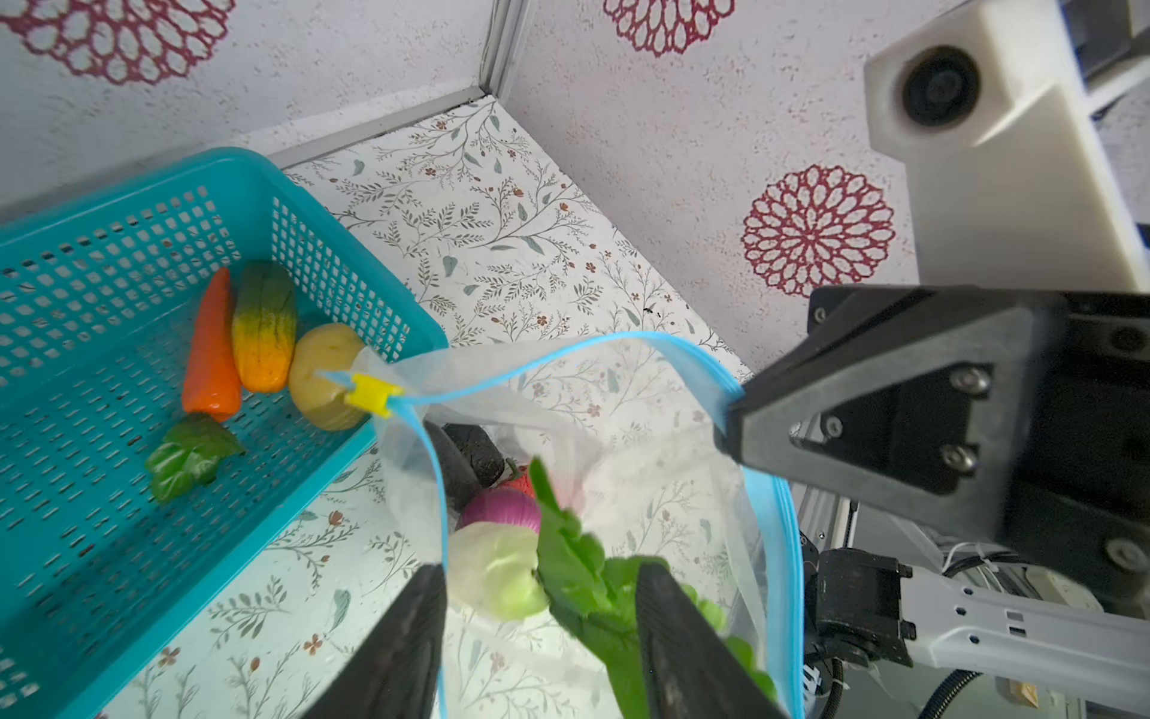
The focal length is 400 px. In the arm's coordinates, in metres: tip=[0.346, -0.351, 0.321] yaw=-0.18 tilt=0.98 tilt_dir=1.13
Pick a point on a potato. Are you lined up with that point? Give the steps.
Potato: pixel (329, 348)
Spot straight below the gripper: (411, 578)
Offset right in the image ≈ -0.098 m
Offset up in the image ≈ 0.173 m
Image right, in the arm's axes = (cos(yaw), sin(yaw)) = (cos(-0.18), sin(-0.18)) = (0.984, -0.179)
Image up, in the arm's axes = (-sin(yaw), cos(yaw)) = (0.179, 0.984)
Move = offset right × image right + offset up × image up = -0.098 × (0.984, -0.179) + 0.173 × (0.179, 0.984) = (-0.065, 0.188) m
Target = tip + move = (0.346, -0.351) + (-0.065, 0.188) = (0.281, -0.163) m
Distance to move = √((-0.065)² + 0.188²) = 0.199 m
Lined up (within 0.02 m)? 0.199 ≥ 0.02, so no
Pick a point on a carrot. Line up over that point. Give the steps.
Carrot: pixel (213, 378)
Spot straight below the gripper: (411, 578)
Offset right in the image ≈ -0.178 m
Offset up in the image ≈ 0.140 m
Image right, in the arm's axes = (cos(yaw), sin(yaw)) = (cos(-0.18), sin(-0.18)) = (0.984, -0.179)
Image up, in the arm's axes = (-sin(yaw), cos(yaw)) = (0.179, 0.984)
Move = offset right × image right + offset up × image up = -0.178 × (0.984, -0.179) + 0.140 × (0.179, 0.984) = (-0.150, 0.170) m
Target = tip + move = (0.346, -0.351) + (-0.150, 0.170) = (0.196, -0.181) m
Distance to move = √((-0.150)² + 0.170²) = 0.227 m
Lined up before moving (within 0.02 m)? 0.227 ≥ 0.02, so no
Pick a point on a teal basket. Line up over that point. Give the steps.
Teal basket: pixel (117, 565)
Spot straight below the gripper: (411, 578)
Offset right in the image ≈ -0.210 m
Offset up in the image ≈ 0.010 m
Image right, in the arm's axes = (cos(yaw), sin(yaw)) = (cos(-0.18), sin(-0.18)) = (0.984, -0.179)
Image up, in the arm's axes = (-sin(yaw), cos(yaw)) = (0.179, 0.984)
Move = offset right × image right + offset up × image up = -0.210 × (0.984, -0.179) + 0.010 × (0.179, 0.984) = (-0.205, 0.047) m
Target = tip + move = (0.346, -0.351) + (-0.205, 0.047) = (0.141, -0.304) m
Distance to move = √((-0.205)² + 0.047²) = 0.210 m
Lined up before moving (within 0.02 m)? 0.210 ≥ 0.02, so no
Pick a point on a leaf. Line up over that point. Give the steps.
Leaf: pixel (341, 592)
Spot straight below the gripper: (411, 578)
Offset right in the image ≈ -0.054 m
Offset up in the image ≈ -0.009 m
Image right, in the arm's axes = (cos(yaw), sin(yaw)) = (cos(-0.18), sin(-0.18)) = (0.984, -0.179)
Image up, in the arm's axes = (-sin(yaw), cos(yaw)) = (0.179, 0.984)
Move = offset right × image right + offset up × image up = -0.054 × (0.984, -0.179) + (-0.009) × (0.179, 0.984) = (-0.055, 0.001) m
Target = tip + move = (0.346, -0.351) + (-0.055, 0.001) = (0.291, -0.350) m
Distance to move = √((-0.055)² + 0.001²) = 0.055 m
Lined up before moving (within 0.02 m)? 0.055 ≥ 0.02, so no
